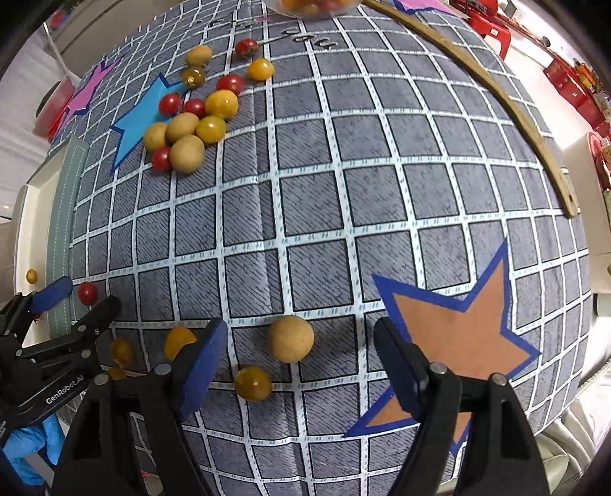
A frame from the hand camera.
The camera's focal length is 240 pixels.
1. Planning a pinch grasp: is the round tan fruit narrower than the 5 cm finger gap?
Yep
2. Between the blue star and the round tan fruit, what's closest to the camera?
Comparing how far the blue star and the round tan fruit are from the camera, the nearer is the round tan fruit.
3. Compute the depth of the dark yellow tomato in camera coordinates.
The picture puts the dark yellow tomato at a depth of 11.5 cm.
